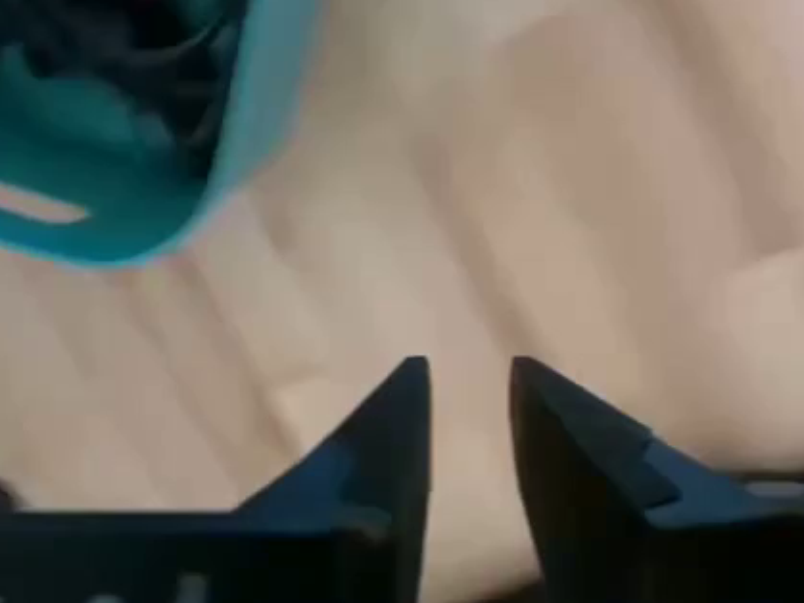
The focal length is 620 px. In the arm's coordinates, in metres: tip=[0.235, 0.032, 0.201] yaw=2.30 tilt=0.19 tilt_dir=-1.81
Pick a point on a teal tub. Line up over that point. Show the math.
Teal tub: at (20, 135)
Where the gripper would land: (485, 225)
Error right in the picture ~ -0.244 m
Error up in the picture ~ 0.045 m
Picture right, in the arm's axes = (cos(yaw), sin(yaw)) = (cos(2.30), sin(2.30)) = (-0.666, 0.746)
Picture up, in the arm's axes = (-sin(yaw), cos(yaw)) = (-0.746, -0.666)
Move = error right * picture right + error up * picture up = -0.244 * (-0.666, 0.746) + 0.045 * (-0.746, -0.666) = (0.129, -0.212) m
New position = tip + move = (0.235, 0.032) + (0.129, -0.212) = (0.364, -0.180) m
Distance to move = sqrt(0.129**2 + (-0.212)**2) = 0.248 m
Lined up to begin with (within 0.02 m)? 0.248 >= 0.02, so no
